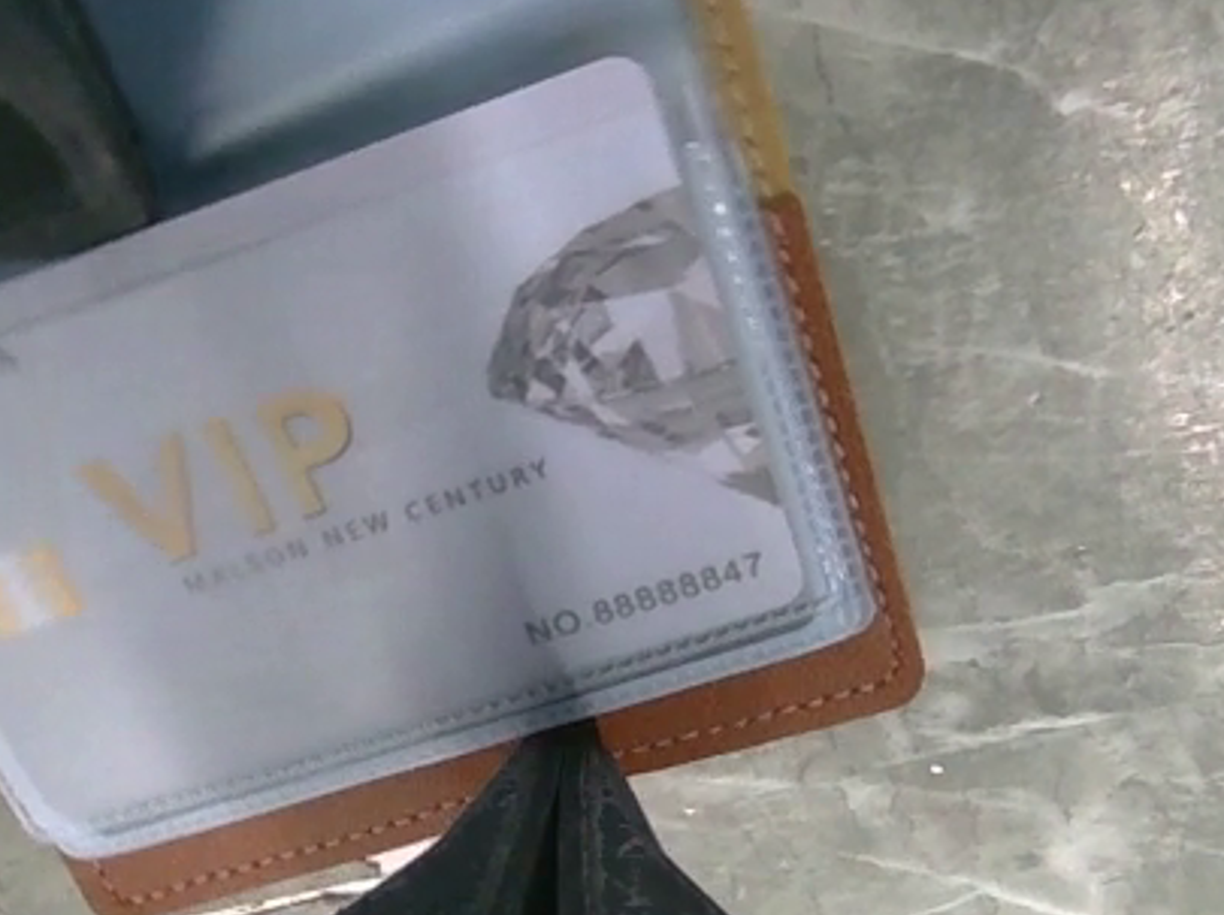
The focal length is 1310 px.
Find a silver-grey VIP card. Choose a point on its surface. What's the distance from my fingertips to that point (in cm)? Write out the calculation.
Where the fingertips would meet: at (562, 771), depth ≈ 14.9 cm
Silver-grey VIP card: at (321, 496), depth ≈ 12.8 cm
Ahead = object depth - fingertip depth = 12.8 - 14.9 = -2.1 cm
Right of the fingertips ≈ -2.3 cm
Down from the fingertips ≈ -2.9 cm
Total distance = √(ahead² + right² + down²) = √((-2.1)² + (-2.3)² + (-2.9)²) = 4.3 cm
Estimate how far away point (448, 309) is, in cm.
12.0
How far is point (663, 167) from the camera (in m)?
0.11
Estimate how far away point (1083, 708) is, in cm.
15.0
